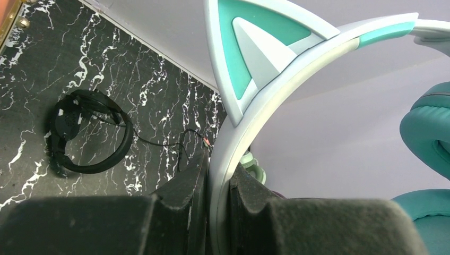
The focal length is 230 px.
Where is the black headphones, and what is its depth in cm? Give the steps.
Position in the image: (91, 101)
Opposite edges: (91, 91), (91, 173)
Span in pixels = 173 - 91 = 82 px
True span: about 17.2 cm
Distance from the camera = focal length * true span / span in pixels = 230 * 17.2 / 82 = 48.2 cm
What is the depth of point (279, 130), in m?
1.007
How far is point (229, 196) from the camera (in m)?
0.096
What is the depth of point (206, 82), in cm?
90.5
